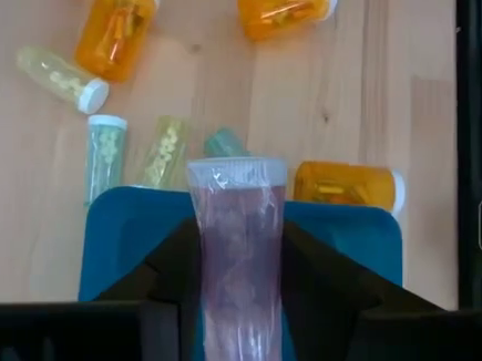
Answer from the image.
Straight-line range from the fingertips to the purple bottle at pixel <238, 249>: 0.017 metres.
